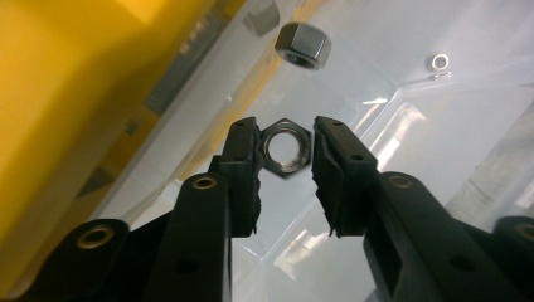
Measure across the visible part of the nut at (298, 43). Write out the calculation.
Physical size ≈ 2.2 cm
Opposite edges: (278, 35), (327, 55)
Apparent size = √((327 − 278)² + (55 − 35)²) = 53 px
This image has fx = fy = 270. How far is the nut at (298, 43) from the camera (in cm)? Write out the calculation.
Depth = focal length × physical size ÷ apparent size = 270 × 2.2 ÷ 53 = 11.2 cm
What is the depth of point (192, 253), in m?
0.054
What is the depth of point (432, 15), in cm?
34.8
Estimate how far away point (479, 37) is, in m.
0.353
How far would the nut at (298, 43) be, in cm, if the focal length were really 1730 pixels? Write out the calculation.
Depth = focal length × physical size ÷ apparent size = 1730 × 2.2 ÷ 53 = 71.8 cm
